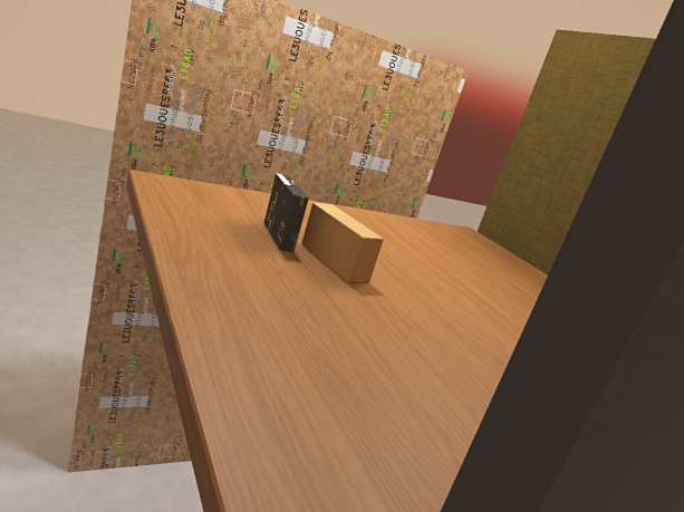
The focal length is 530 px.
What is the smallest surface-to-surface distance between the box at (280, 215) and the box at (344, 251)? 2.0 cm.
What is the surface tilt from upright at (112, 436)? 0 degrees.
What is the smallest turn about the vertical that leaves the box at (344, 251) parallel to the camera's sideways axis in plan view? 56 degrees.
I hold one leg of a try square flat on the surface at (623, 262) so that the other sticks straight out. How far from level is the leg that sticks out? 0 degrees.
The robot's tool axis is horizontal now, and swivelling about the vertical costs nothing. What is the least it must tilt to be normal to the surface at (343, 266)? 0 degrees.
